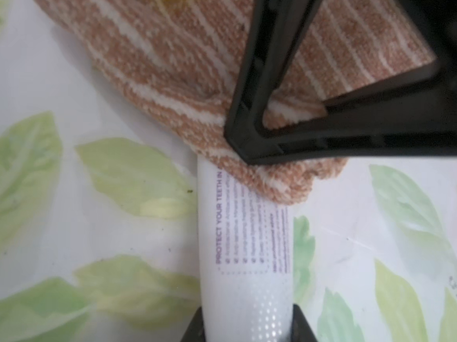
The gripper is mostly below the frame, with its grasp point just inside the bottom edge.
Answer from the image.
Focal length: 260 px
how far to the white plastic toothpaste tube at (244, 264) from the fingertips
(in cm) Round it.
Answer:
Approximately 3 centimeters.
